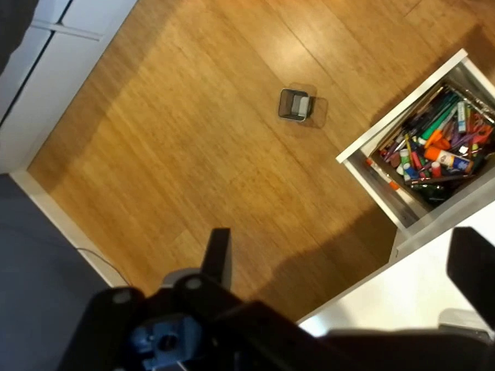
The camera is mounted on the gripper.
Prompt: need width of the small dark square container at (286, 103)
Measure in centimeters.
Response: about 11 centimeters

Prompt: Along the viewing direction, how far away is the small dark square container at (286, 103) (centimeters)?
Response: about 136 centimeters

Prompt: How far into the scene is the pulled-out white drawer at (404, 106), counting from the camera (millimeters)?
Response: about 842 millimeters

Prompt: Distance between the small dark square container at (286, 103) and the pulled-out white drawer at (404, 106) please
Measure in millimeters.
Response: about 580 millimeters

